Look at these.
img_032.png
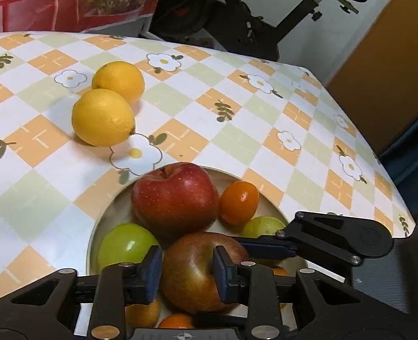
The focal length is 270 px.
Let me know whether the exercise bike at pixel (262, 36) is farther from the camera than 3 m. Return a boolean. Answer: false
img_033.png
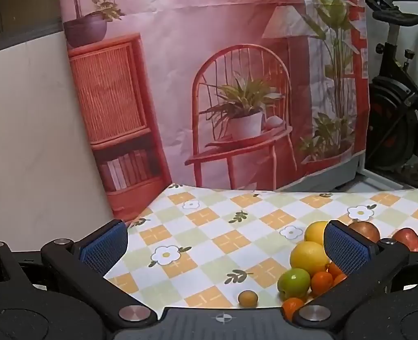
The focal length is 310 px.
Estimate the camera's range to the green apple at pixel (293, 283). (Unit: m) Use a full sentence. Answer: The green apple at pixel (293, 283) is at a depth of 0.402 m.
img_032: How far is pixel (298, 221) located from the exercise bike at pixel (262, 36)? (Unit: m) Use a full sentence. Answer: From pixel (298, 221) to the exercise bike at pixel (262, 36) it is 1.159 m.
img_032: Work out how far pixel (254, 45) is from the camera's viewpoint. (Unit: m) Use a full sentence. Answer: The depth of pixel (254, 45) is 1.197 m.
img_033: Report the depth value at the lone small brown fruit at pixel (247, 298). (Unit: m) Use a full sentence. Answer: The depth of the lone small brown fruit at pixel (247, 298) is 0.414 m.
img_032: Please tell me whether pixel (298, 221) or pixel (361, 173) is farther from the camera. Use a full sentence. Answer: Between pixel (298, 221) and pixel (361, 173), the object deeper in the scene is pixel (361, 173).
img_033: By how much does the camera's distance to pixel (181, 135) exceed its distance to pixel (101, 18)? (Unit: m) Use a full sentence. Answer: From the camera, pixel (181, 135) is more distant than pixel (101, 18) by 0.241 m.
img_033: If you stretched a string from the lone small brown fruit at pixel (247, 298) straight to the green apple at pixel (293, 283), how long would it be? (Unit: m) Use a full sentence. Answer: The lone small brown fruit at pixel (247, 298) and the green apple at pixel (293, 283) are 0.070 m apart.
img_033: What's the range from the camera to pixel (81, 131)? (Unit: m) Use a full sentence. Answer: The camera sees pixel (81, 131) at a depth of 1.113 m.
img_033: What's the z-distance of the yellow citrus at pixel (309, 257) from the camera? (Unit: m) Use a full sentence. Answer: Relative to the camera, the yellow citrus at pixel (309, 257) sits at a depth of 0.429 m.
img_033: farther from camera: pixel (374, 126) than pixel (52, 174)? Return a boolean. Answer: true
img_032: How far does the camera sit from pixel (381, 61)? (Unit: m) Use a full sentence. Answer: Pixel (381, 61) sits 0.717 m from the camera.
